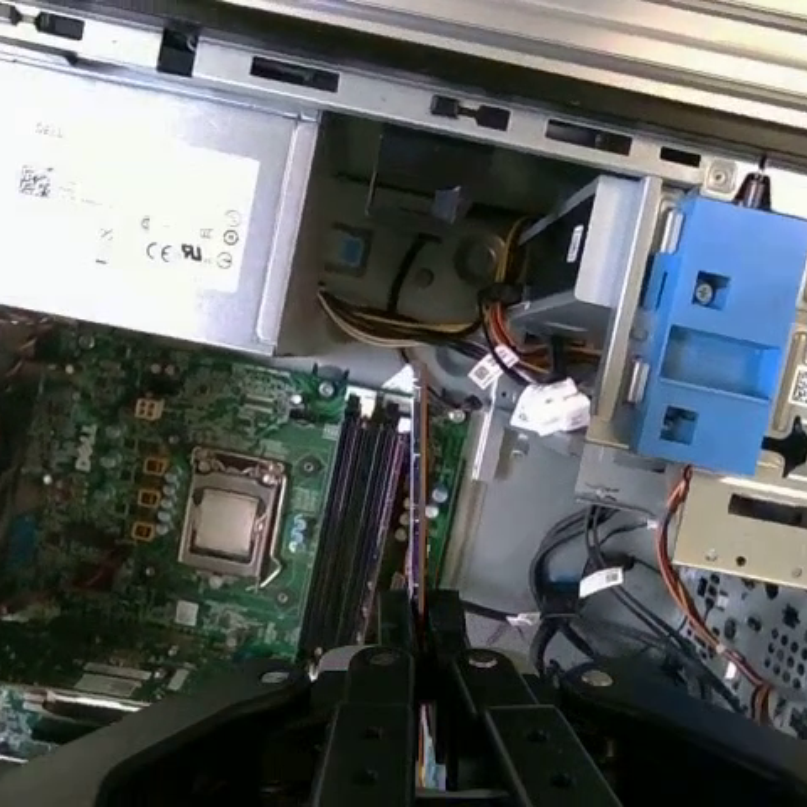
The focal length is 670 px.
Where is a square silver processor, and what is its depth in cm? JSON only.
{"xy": [236, 488], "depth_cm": 36.2}
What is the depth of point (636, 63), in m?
0.19
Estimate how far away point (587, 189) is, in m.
0.22
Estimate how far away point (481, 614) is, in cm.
36.4
